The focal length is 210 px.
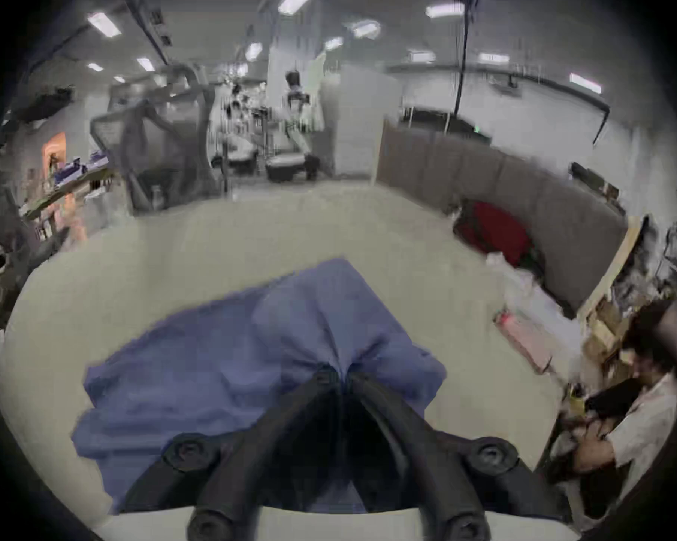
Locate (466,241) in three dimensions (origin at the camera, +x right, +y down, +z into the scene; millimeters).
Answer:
(414, -97, 608)

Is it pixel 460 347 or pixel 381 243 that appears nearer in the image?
pixel 460 347

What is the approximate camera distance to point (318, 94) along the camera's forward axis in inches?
103.44

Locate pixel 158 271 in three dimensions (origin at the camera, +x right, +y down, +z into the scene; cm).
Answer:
(-41.2, -0.1, 37.7)

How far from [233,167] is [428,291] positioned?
11.497 ft

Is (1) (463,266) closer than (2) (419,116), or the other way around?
(1) (463,266)

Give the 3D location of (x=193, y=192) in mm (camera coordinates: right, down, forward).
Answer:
(-638, -346, 760)

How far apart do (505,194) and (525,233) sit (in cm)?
16.2

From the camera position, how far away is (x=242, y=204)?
0.704m

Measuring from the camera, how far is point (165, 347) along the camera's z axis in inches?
8.64

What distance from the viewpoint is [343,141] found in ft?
8.728

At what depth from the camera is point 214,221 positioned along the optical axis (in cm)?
58.2

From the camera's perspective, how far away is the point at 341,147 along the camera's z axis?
8.886 feet

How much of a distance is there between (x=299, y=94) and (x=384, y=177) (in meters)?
2.040

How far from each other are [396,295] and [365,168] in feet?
10.179

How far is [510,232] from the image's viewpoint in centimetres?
49.3

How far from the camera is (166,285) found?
1.137ft

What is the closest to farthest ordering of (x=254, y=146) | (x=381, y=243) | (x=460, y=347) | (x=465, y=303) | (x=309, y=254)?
(x=460, y=347), (x=465, y=303), (x=309, y=254), (x=381, y=243), (x=254, y=146)

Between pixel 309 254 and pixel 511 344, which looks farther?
pixel 309 254

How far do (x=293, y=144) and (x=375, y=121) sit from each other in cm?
124.0

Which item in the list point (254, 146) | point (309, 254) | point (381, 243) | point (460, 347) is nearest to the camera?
point (460, 347)

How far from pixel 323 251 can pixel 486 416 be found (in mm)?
451

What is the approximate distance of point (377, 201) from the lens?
2.689 ft
